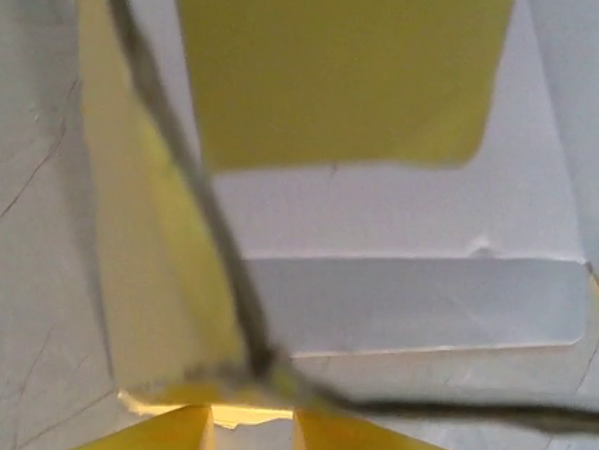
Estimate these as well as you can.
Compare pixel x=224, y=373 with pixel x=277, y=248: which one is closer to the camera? Pixel x=224, y=373.
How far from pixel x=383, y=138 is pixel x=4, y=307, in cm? Roughly 12.7 centimeters.
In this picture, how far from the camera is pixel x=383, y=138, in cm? Roughly 18.9 centimeters.
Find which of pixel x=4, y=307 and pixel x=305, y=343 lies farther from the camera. Pixel x=305, y=343.
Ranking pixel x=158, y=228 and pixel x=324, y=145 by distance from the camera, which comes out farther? Pixel x=324, y=145.
